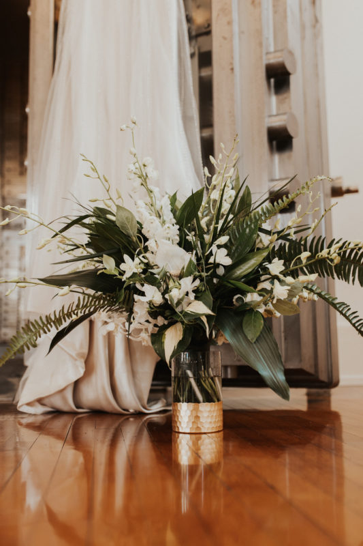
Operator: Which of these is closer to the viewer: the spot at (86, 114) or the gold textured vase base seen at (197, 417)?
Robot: the gold textured vase base seen at (197, 417)
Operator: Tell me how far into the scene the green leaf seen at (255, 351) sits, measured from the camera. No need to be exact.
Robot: 1.5 meters
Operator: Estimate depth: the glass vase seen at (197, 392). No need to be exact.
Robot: 1.7 meters
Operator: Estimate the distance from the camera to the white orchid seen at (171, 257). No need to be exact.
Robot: 1.6 meters
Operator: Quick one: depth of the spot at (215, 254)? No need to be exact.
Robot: 1.6 meters
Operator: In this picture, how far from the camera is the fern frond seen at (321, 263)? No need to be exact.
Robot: 1.7 meters
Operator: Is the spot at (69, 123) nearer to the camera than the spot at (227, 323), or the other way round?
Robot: the spot at (227, 323)
